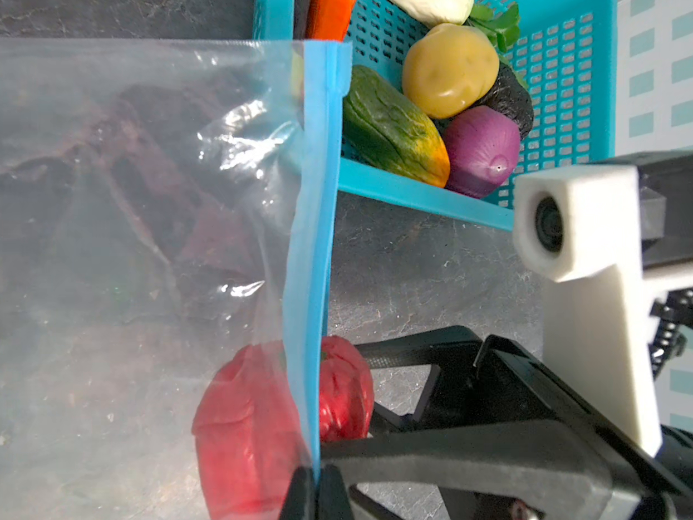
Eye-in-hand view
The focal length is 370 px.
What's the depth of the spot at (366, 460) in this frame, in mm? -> 109 millimetres
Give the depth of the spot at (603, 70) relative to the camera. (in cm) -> 36.4 centimetres
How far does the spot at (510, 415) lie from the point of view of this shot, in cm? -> 14.6 centimetres
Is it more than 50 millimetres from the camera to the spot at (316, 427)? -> Yes
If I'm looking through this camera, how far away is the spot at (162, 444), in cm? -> 21.1 centimetres
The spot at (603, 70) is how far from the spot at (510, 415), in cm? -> 34.6 centimetres
